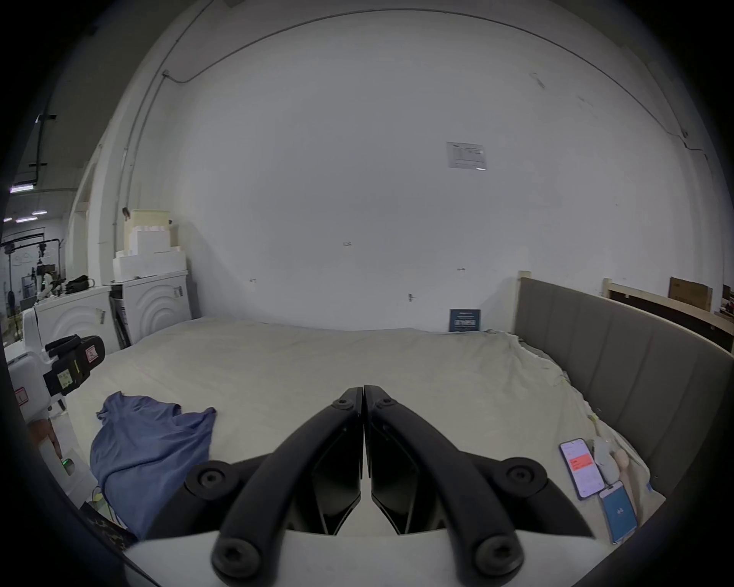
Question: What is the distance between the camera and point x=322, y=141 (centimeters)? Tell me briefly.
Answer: The z-distance from the camera to point x=322, y=141 is 105.2 cm.

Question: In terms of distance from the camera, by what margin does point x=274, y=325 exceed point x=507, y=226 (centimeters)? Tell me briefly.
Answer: From the camera, point x=274, y=325 is more distant than point x=507, y=226 by 20.3 cm.

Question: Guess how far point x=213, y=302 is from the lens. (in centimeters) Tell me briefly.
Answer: From the viewpoint of this photo, point x=213, y=302 is 137.0 cm away.

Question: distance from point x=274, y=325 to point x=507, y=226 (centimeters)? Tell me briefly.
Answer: Point x=274, y=325 and point x=507, y=226 sit about 142.4 cm from each other.

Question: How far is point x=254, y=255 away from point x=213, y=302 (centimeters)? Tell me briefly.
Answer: As the crow flies, point x=254, y=255 to point x=213, y=302 is 55.3 cm.

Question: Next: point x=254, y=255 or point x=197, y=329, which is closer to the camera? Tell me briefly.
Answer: Of point x=254, y=255 and point x=197, y=329, the shallower in depth is point x=197, y=329.

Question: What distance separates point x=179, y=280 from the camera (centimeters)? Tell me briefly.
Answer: From the lens, point x=179, y=280 is about 117.0 cm away.

